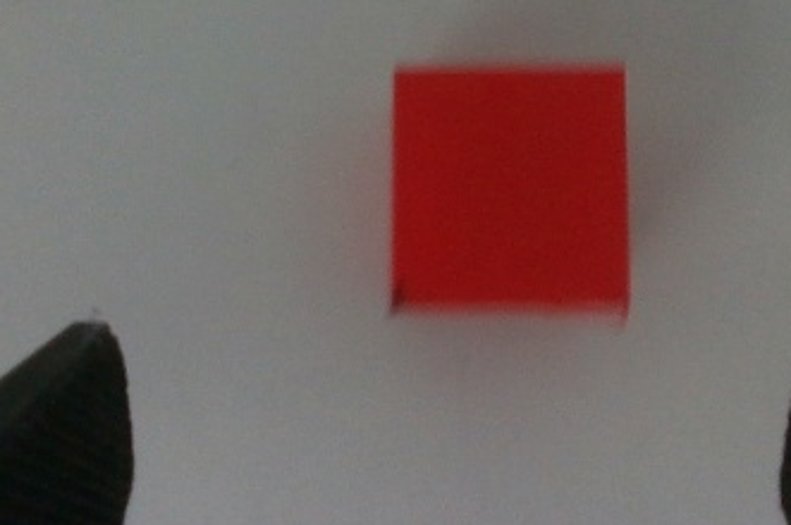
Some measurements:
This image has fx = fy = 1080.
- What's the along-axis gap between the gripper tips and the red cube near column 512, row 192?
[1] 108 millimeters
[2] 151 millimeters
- [1]
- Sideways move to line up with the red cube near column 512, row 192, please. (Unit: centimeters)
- Right: 1.7 centimeters
